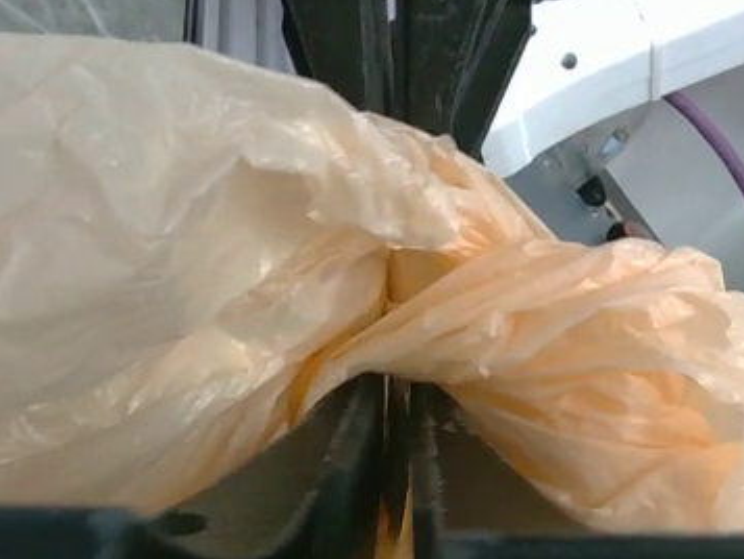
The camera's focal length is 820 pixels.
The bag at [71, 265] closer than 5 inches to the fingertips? Yes.
